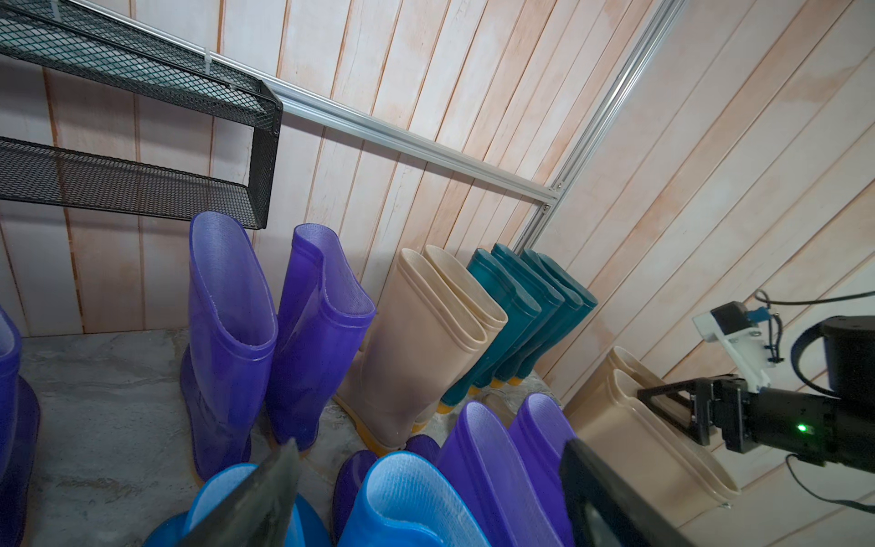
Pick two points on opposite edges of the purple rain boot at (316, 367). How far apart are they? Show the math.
Real span ≈ 26.2 cm
Endpoints: (301, 450), (340, 243)
Span in the image = √((340 − 301)² + (450 − 243)²) = 211 px
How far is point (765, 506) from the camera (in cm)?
55.9
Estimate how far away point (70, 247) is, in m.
0.389
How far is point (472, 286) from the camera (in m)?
0.426
